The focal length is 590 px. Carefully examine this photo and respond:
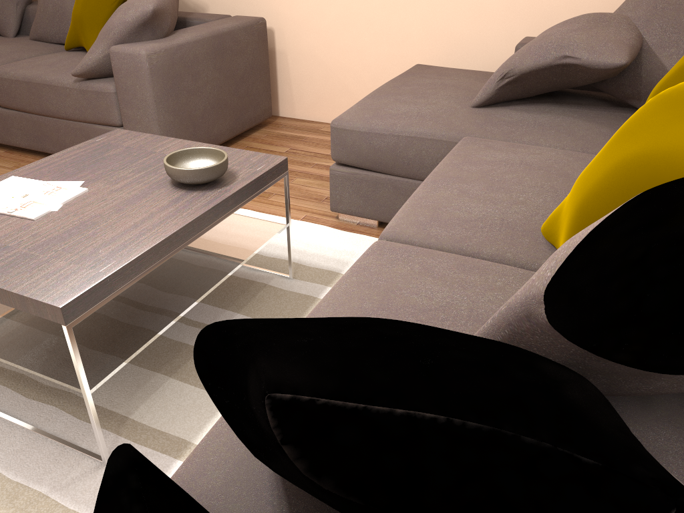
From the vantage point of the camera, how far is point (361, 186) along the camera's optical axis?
9.45ft

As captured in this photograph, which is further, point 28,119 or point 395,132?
point 28,119

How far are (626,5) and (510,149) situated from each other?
3.80 feet

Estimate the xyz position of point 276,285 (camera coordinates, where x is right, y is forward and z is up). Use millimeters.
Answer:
(-279, 2513, -123)

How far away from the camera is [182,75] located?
3397mm

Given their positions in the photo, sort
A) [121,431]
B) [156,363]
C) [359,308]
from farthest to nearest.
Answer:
1. [156,363]
2. [121,431]
3. [359,308]

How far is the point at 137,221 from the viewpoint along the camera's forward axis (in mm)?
1817

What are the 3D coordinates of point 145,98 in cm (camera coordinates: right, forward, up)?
(-107, 323, 86)

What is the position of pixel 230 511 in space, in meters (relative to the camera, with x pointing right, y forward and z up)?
(-0.18, 0.95, -0.41)

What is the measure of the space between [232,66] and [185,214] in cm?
225

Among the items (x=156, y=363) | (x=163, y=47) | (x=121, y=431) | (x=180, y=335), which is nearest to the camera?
(x=121, y=431)

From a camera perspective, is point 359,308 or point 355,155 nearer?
point 359,308

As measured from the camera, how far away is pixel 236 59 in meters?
3.84

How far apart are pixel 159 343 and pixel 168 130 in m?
1.63

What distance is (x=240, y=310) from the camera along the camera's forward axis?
2.36 metres

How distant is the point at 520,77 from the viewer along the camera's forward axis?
8.56ft

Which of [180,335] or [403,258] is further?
[180,335]

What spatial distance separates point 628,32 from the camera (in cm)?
257

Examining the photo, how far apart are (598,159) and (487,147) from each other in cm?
99

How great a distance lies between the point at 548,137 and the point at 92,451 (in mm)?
2053

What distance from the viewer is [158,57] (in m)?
3.20

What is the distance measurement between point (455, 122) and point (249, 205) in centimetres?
121

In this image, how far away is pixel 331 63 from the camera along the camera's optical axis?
167 inches
